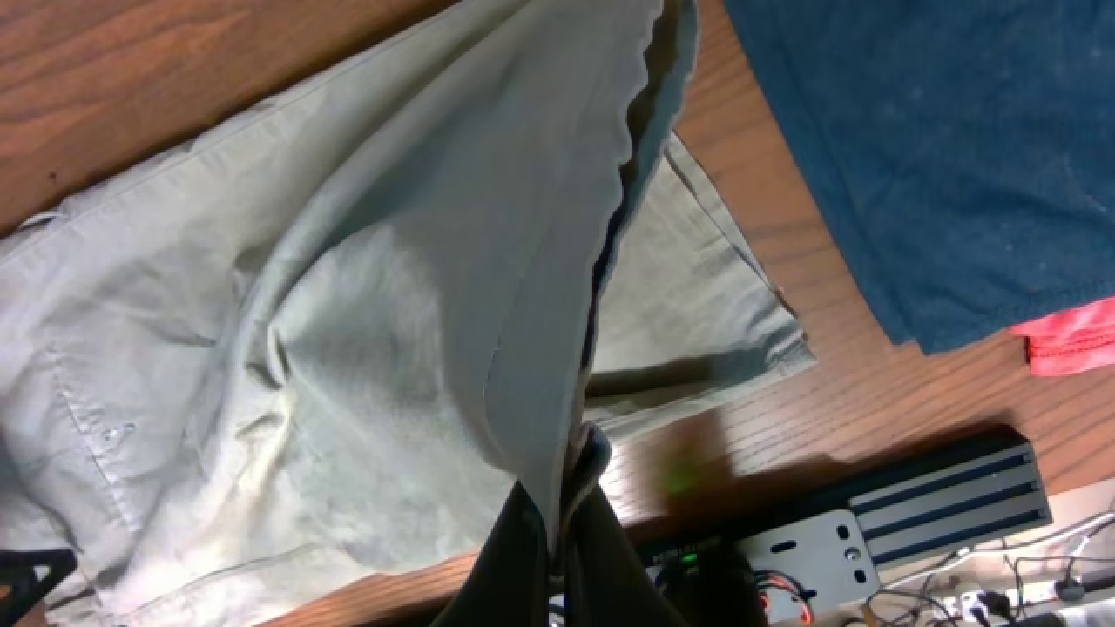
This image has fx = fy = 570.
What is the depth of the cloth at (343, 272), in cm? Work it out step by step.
Actual size: about 30.0 cm
Edges: (281, 95), (445, 558)
Apparent size = sqrt((445 - 281)^2 + (558 - 95)^2) = 491 px
Distance = focal length * actual size / apparent size = 570 * 30.0 / 491 = 34.8 cm
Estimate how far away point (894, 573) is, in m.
0.34
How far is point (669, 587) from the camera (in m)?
0.34
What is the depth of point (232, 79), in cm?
30.6
